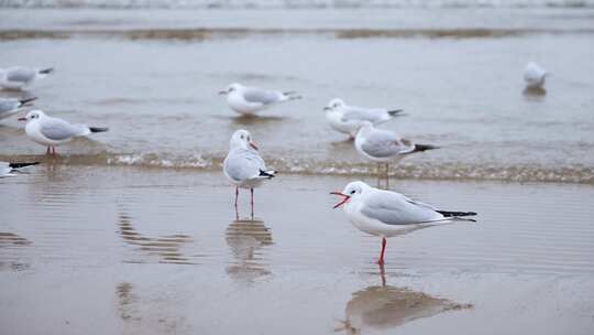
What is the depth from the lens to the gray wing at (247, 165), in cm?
788.7
